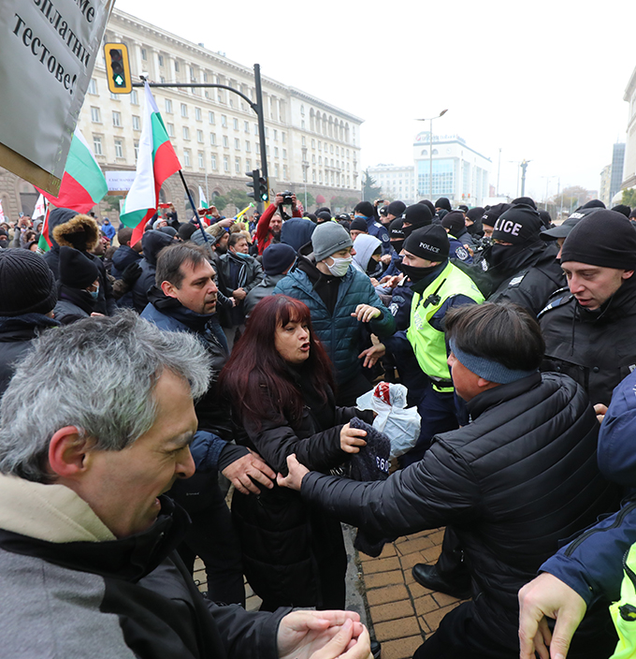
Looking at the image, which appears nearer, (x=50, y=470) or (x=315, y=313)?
(x=50, y=470)

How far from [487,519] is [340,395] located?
2376 mm

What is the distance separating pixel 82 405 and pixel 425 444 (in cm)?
334

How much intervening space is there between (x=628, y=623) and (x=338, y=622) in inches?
28.5

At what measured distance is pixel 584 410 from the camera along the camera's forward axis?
1727mm

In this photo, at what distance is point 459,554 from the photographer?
2912 millimetres

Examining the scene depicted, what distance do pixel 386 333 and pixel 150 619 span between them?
3204mm

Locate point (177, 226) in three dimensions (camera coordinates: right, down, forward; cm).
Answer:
(-355, -259, 1219)

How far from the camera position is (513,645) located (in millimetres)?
1658

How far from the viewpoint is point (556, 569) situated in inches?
55.0

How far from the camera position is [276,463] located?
218cm

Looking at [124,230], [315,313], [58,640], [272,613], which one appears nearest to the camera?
[58,640]

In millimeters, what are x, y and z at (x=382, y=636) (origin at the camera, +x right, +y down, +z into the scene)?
(364, 1736, 2683)

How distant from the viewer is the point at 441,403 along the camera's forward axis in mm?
3645

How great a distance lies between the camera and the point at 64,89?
1375 millimetres

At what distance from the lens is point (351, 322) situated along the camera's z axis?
12.8ft

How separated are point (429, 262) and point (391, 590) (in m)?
2.28

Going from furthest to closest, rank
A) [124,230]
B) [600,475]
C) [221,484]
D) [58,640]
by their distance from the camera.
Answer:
[124,230], [221,484], [600,475], [58,640]

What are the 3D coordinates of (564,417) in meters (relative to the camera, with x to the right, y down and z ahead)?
(0.87, 0.31, 1.66)

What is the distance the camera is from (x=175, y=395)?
1.20 metres

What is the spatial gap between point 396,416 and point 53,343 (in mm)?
1384

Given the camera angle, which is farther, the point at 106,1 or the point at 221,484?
the point at 221,484

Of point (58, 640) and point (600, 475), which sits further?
point (600, 475)
